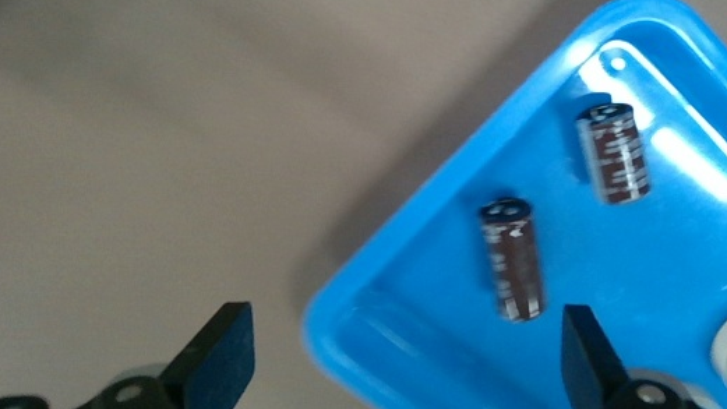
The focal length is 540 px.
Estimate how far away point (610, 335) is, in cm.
32.9
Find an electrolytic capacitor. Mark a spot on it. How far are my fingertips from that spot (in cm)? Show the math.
Where the fingertips would meet: pixel (407, 334), depth ≈ 16.4 cm
Electrolytic capacitor: pixel (507, 221), depth ≈ 27.5 cm
Forward = object depth − fingertip depth = 27.5 − 16.4 = 11.1 cm
Right of the fingertips ≈ 4.4 cm
Down from the fingertips ≈ -1.6 cm
Distance = √(forward² + right² + down²) = √(11.1² + 4.4² + (-1.6)²) = 12.0 cm
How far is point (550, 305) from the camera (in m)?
0.32
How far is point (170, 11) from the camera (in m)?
0.27
